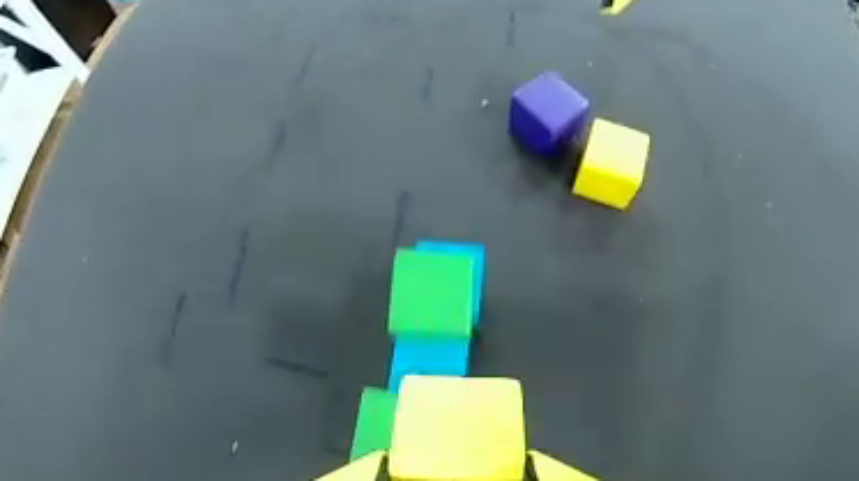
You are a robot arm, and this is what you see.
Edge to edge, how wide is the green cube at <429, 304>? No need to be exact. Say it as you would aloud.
three centimetres
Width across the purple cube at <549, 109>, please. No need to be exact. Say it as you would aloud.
four centimetres
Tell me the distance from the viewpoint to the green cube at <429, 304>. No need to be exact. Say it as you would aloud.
eighteen centimetres
